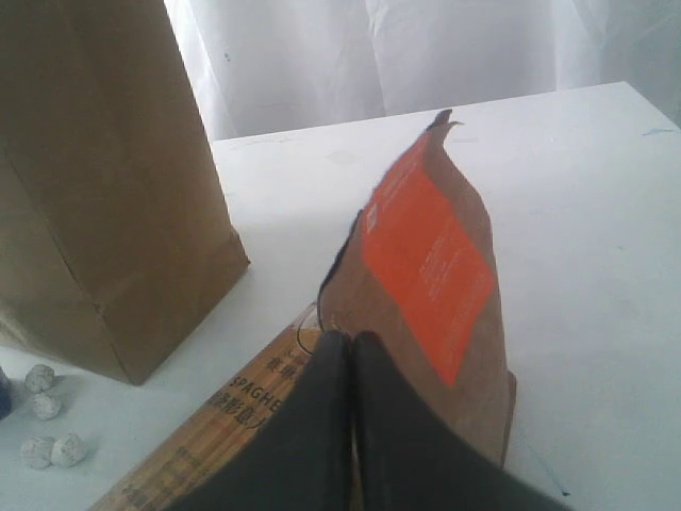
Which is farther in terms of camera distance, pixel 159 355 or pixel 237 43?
pixel 237 43

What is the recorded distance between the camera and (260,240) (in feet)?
1.723

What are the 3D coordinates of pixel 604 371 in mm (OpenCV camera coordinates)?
(158, 83, 315)

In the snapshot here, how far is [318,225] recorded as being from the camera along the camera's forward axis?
528 millimetres

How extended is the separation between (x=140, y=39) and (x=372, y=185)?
0.307m

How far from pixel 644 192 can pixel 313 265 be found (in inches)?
11.77

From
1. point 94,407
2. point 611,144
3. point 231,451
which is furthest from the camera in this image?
point 611,144

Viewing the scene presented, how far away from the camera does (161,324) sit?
0.388 m

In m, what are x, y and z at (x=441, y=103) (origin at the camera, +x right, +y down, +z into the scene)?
(0.157, -0.197, 0.807)

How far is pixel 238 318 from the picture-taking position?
42.4cm

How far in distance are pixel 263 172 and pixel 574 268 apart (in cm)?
40.0

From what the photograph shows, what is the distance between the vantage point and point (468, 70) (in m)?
0.773

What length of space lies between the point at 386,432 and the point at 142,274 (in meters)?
0.321

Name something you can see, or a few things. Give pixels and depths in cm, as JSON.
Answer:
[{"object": "pouch", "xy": [425, 266], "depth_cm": 18.0}, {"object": "spaghetti", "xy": [235, 415], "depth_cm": 30.8}]

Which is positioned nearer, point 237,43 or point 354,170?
point 354,170

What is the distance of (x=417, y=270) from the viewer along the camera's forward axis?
0.176m

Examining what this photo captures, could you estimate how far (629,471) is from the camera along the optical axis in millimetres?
262

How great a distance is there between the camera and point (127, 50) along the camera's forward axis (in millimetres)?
317
